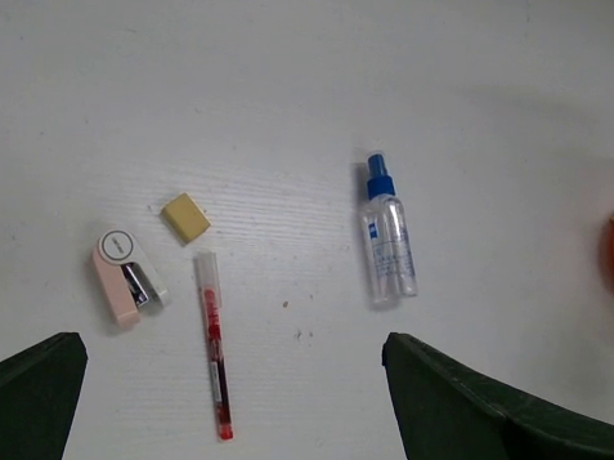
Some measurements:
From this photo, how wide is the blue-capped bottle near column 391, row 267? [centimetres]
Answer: I'd put it at 3.4 centimetres.
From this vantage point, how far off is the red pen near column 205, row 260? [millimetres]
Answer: That's 384 millimetres.
